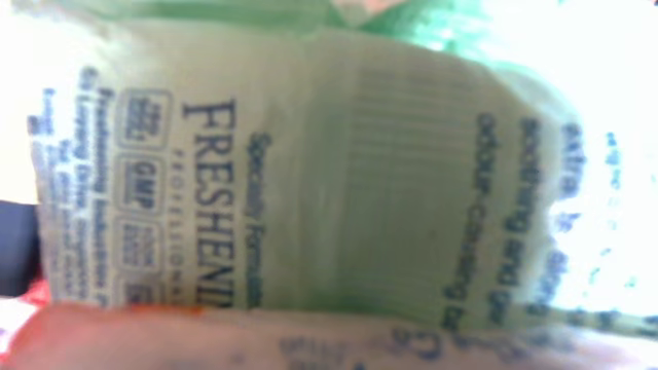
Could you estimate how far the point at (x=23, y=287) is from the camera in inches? 4.4 inches.
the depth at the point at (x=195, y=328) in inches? 2.7 inches.
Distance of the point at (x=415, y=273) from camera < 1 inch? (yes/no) No.
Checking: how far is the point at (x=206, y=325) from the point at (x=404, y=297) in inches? 1.6 inches.
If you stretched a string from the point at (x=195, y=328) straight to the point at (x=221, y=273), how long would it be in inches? 0.5 inches.
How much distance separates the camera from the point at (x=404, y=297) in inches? 2.8 inches.
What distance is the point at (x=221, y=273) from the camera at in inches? 3.0 inches.
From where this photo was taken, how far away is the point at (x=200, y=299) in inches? 3.0 inches.
